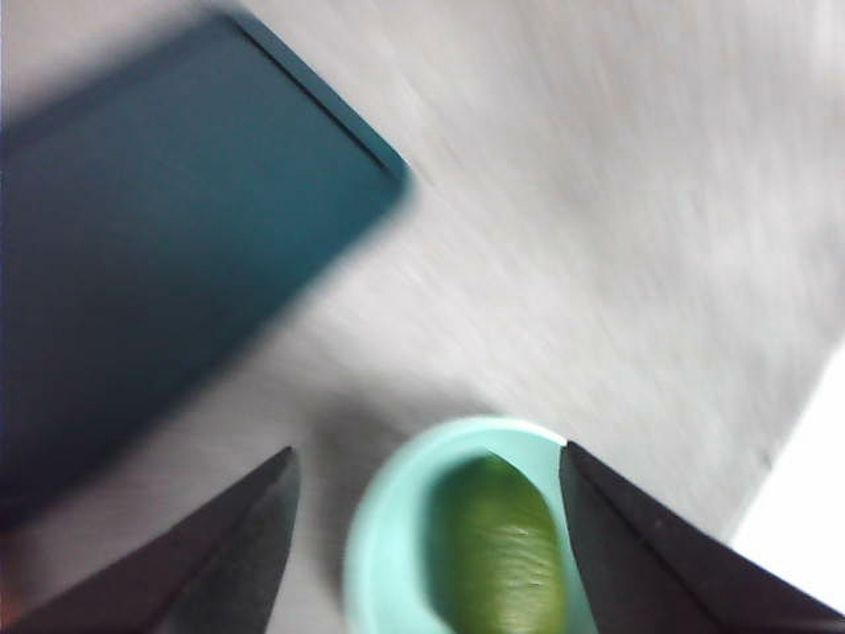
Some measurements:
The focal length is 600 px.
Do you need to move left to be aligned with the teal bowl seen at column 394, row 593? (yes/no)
yes
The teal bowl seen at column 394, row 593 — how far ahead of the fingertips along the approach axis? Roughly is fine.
4 inches
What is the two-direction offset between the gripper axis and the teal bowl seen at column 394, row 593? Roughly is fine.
1 inch to the left; 5 inches down
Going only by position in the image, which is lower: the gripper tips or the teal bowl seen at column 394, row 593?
the teal bowl seen at column 394, row 593
